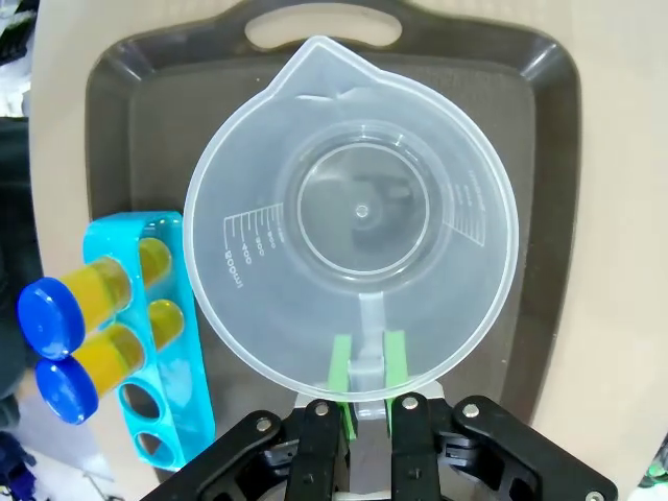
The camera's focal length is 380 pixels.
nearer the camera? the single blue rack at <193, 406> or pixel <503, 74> pixel <503, 74>
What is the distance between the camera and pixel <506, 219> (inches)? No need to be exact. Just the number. 4
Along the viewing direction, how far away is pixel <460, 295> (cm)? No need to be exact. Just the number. 12
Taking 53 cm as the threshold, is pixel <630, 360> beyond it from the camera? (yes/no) No.
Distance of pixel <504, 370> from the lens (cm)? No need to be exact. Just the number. 24
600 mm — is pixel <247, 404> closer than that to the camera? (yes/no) Yes.
